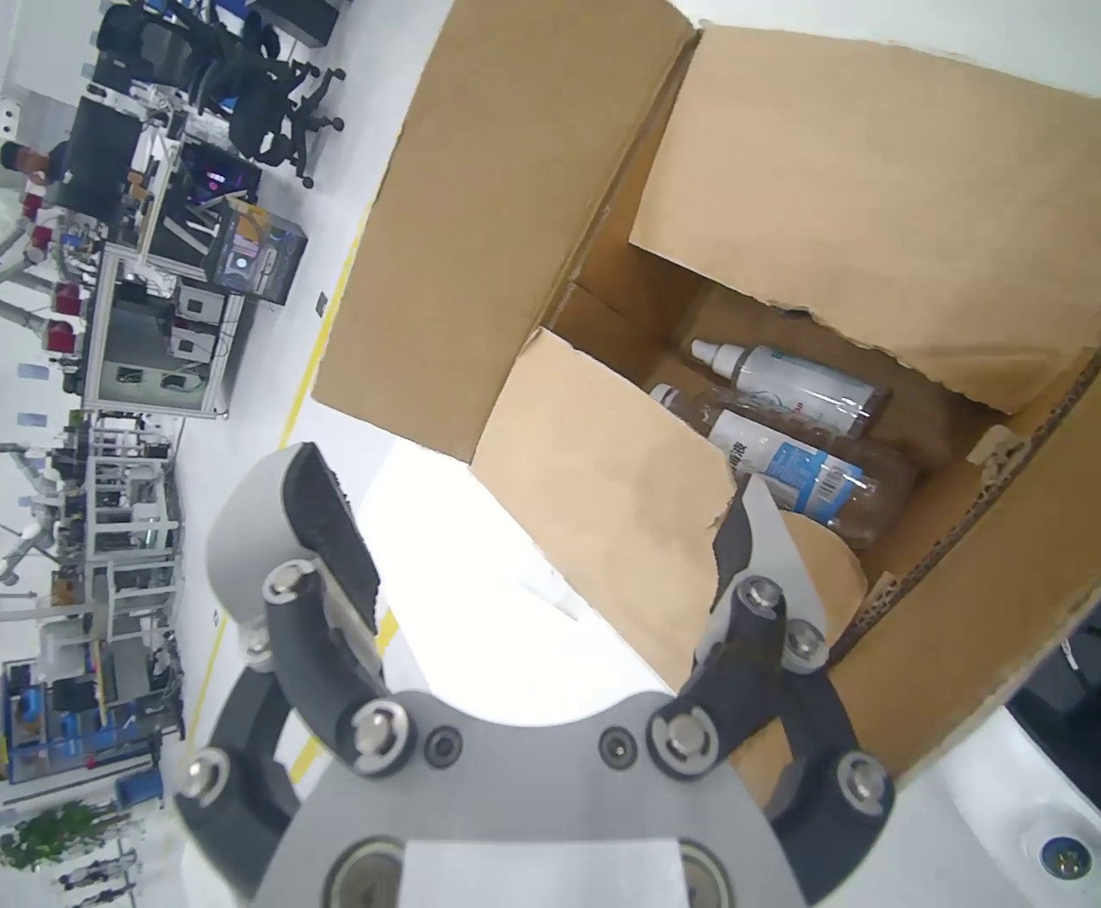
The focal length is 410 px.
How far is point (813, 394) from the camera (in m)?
0.279
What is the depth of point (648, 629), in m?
0.217
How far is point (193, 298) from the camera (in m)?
2.663
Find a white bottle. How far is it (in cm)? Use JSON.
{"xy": [823, 395], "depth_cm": 27.4}
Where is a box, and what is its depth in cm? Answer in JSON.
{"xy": [502, 329], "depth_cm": 27.1}
